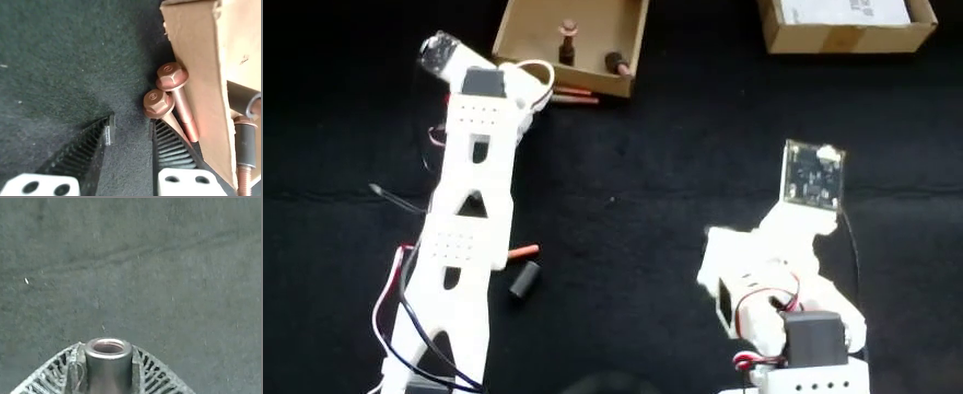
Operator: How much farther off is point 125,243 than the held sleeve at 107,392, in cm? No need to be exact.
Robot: 13
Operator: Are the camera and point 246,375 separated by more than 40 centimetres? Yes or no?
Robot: No
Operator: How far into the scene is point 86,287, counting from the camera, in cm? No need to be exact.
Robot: 25
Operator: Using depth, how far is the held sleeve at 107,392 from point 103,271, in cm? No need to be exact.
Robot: 14
